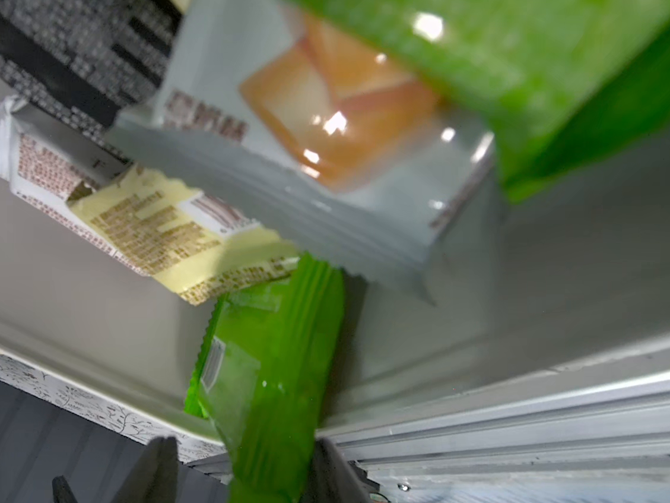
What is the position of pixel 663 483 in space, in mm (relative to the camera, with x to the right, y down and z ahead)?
(143, 97, 227)

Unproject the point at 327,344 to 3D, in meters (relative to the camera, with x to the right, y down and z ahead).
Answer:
(-0.003, 0.019, 0.090)

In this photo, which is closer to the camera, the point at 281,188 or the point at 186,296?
the point at 281,188

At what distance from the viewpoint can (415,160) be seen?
0.055m

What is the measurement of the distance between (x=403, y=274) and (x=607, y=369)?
13.9 centimetres

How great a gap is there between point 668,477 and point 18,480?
66.9cm

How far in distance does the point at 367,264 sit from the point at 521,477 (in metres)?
0.259

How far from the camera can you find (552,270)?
55 millimetres

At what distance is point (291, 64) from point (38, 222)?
14.7cm

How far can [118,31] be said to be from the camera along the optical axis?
67 mm

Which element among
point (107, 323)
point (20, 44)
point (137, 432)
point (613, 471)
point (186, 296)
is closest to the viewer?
point (20, 44)

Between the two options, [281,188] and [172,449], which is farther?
[172,449]

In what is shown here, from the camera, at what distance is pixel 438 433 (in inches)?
10.10

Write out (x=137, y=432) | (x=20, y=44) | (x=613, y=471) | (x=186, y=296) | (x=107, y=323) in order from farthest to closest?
(x=137, y=432) → (x=613, y=471) → (x=107, y=323) → (x=186, y=296) → (x=20, y=44)

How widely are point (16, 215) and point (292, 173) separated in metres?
0.145

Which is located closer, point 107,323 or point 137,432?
point 107,323

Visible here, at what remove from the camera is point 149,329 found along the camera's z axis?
0.476 ft

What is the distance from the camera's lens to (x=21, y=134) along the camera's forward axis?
9.4 cm

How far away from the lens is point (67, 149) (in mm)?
98

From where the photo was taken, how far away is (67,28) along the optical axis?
0.066 m

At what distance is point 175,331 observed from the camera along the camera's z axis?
15.0 centimetres

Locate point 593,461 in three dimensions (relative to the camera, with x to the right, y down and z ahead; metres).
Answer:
(0.121, 0.095, 0.235)
